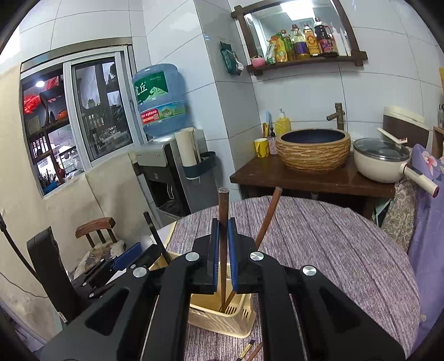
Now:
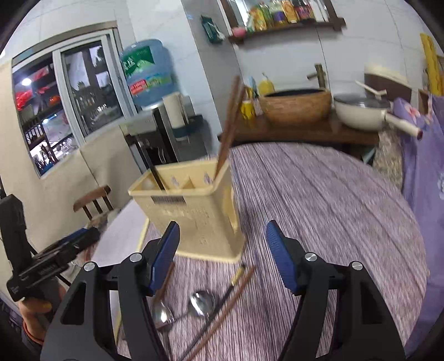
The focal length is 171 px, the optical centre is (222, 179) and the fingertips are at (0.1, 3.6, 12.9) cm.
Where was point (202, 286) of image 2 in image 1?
[211, 356]
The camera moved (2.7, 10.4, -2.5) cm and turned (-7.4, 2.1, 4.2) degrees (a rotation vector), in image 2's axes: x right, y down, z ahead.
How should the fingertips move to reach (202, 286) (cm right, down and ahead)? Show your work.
Match in image 1: (211, 356)
Lens distortion: too large to triangulate
Estimated depth ≈ 22.6 cm
Right of the camera ≈ -3.2 cm
Down from the camera ≈ 16.6 cm
Offset = (right, down, depth) − fingertips = (-3.2, 16.6, 22.6) − (0.1, 3.6, 12.9) = (-3.3, 13.0, 9.7) cm
Would the fingertips close on that exact spot? no
